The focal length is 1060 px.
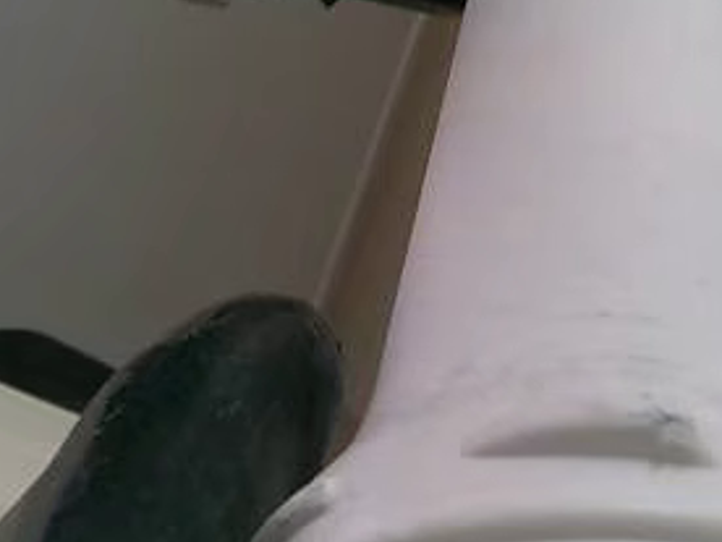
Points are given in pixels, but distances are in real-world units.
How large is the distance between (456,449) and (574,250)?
0.018m

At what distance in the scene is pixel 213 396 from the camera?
0.075 m

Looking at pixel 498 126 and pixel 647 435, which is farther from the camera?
pixel 498 126

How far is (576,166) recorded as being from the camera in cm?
8.0

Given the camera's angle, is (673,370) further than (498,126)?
No

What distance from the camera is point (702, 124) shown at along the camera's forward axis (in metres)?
0.084

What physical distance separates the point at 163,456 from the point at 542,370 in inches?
0.98

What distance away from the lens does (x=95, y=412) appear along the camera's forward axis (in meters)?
0.074

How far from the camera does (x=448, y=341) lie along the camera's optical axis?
7.2 centimetres

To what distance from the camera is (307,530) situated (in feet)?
0.213

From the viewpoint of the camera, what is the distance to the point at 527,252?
2.94 inches

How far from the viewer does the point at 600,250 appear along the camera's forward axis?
7.3 cm

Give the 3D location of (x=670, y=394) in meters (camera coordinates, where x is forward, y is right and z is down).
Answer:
(0.062, 0.018, 0.007)

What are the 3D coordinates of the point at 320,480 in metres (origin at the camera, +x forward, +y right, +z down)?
(0.067, -0.002, 0.013)

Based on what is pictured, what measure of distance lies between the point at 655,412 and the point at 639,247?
16mm

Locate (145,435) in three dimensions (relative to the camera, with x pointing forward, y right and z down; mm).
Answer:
(71, -14, 11)

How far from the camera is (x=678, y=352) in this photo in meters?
0.065

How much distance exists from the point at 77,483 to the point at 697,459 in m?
0.038
